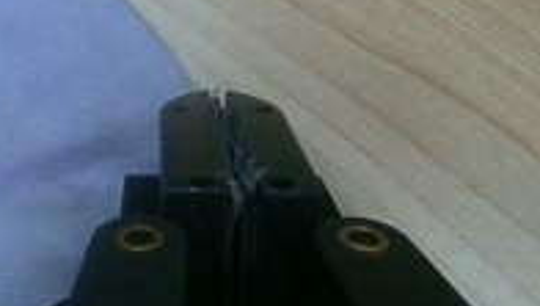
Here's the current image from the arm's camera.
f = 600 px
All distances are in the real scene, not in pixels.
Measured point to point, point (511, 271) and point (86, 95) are 8.7 cm apart.
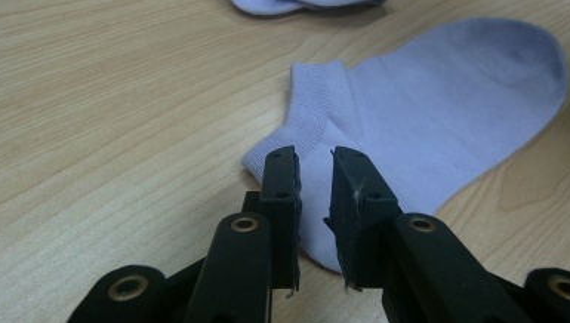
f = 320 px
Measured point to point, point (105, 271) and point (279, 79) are 11.3 cm apart.
